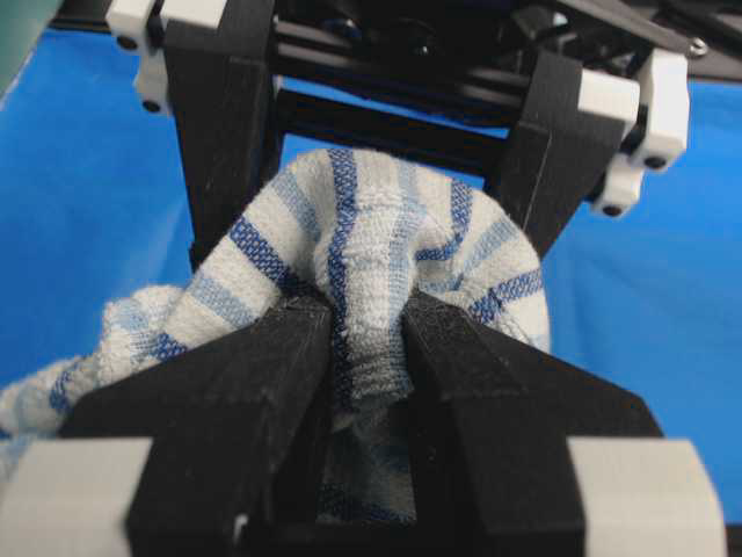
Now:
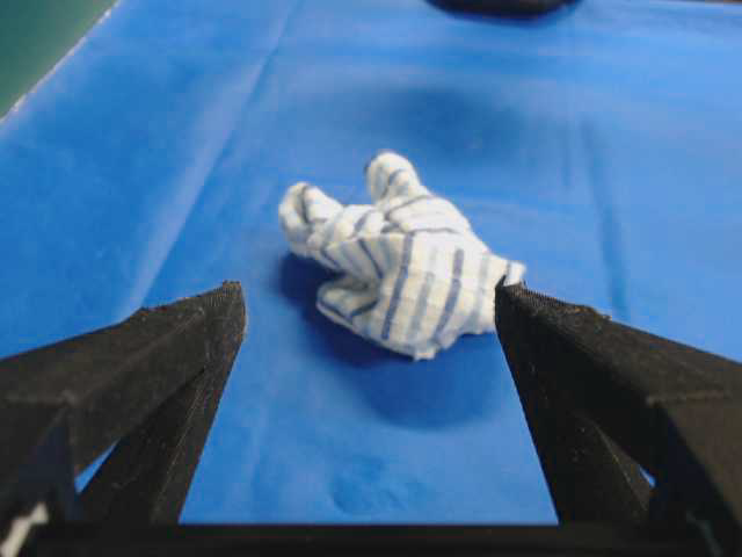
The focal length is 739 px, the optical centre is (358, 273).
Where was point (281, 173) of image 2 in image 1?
hidden
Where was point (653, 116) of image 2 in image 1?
[666, 282]
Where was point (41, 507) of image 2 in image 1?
on the gripper
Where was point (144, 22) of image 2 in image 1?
[29, 139]
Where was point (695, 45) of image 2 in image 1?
[713, 152]
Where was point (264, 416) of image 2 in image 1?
out of view
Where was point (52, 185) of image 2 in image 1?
out of view
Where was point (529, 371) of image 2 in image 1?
on the gripper
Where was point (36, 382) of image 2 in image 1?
on the gripper
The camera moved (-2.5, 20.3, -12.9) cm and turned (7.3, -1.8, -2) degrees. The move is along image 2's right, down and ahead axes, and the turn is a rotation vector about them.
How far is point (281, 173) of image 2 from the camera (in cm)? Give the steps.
Match in image 1: hidden, so can't triangulate
Depth ≈ 53.9 cm
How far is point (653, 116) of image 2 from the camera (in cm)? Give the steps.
Match in image 1: (666, 282)
Lens distortion: small
Without the rotation = (666, 282) rotated by (-7.3, 1.8, 2) degrees = (695, 389)
Parallax in y = 389 − 116 = 273 px
Pixels from centre = 389 − 273 = 116 px
Depth = (focal length × move down − pixels from centre × move ahead) / parallax = (739 × 20.3 − 116 × (-12.9)) / 273 = (15001.7 − (-1496.4)) / 273 = 16498.1 / 273 = 60.4 cm
